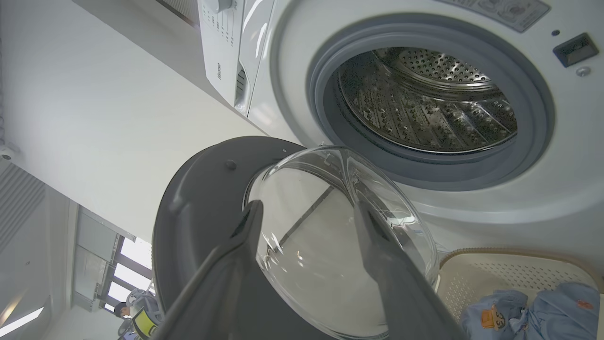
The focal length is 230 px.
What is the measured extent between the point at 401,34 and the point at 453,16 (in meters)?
0.045

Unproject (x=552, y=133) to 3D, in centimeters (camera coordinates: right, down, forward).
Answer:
(25.3, -3.4, 22.5)

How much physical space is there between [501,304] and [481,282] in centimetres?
7.6

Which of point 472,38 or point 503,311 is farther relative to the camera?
point 503,311

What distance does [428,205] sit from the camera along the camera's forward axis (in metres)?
0.472

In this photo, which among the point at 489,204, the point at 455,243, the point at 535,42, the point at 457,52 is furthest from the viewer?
the point at 455,243

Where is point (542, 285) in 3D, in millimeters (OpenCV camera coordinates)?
(449, 220, 412)

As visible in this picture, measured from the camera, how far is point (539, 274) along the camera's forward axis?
40.5 cm

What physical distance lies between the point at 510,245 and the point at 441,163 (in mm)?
205

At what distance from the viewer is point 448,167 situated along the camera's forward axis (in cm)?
39.3

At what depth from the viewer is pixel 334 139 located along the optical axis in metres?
0.457

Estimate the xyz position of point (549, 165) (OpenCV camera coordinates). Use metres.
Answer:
(0.286, -0.002, 0.258)

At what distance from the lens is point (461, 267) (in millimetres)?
524

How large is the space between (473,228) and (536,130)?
27.5 centimetres

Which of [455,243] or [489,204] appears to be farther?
[455,243]

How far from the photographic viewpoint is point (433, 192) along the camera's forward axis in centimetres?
44.5

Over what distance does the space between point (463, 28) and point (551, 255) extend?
40.9 cm

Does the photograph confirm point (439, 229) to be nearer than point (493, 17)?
No

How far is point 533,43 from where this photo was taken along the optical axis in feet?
0.559

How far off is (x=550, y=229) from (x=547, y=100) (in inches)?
9.44

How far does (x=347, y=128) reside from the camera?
1.526 ft

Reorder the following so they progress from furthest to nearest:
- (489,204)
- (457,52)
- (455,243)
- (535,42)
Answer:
(455,243) > (489,204) > (457,52) > (535,42)

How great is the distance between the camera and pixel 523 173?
0.962 ft
